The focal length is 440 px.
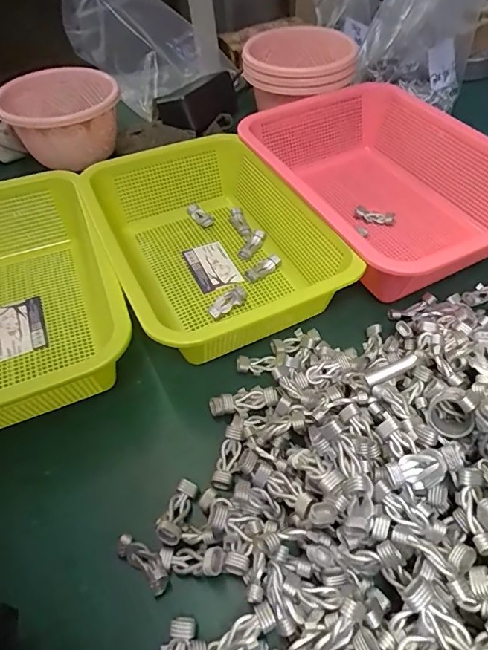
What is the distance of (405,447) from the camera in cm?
27.0

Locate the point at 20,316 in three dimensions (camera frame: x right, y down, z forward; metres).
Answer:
(-0.209, -0.009, 0.427)

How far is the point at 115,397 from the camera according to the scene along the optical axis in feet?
1.249

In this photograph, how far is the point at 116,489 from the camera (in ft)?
1.094

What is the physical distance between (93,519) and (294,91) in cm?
51.3

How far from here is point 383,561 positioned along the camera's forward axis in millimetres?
253

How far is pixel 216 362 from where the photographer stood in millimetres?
386

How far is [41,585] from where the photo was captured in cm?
29.4

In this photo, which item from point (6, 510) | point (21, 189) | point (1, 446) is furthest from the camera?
point (21, 189)

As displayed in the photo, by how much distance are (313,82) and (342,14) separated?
292 millimetres

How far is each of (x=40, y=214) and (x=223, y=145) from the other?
209 mm

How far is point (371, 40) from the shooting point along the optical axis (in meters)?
0.614

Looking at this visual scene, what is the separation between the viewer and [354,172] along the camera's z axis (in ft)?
1.849

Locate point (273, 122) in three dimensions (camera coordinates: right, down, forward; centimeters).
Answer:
(3.6, -24.4, 51.7)

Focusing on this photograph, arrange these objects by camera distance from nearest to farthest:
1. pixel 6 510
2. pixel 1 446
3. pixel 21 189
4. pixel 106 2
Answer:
pixel 6 510, pixel 1 446, pixel 21 189, pixel 106 2

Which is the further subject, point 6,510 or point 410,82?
point 410,82

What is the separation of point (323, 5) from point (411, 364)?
2.303 ft

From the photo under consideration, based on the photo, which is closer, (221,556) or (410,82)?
(221,556)

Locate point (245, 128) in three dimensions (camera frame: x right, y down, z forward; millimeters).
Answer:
(2, -227, 500)

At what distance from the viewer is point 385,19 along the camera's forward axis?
1.924ft

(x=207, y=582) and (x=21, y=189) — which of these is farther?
(x=21, y=189)

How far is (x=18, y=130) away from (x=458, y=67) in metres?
0.589

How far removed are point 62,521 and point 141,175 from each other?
339 millimetres
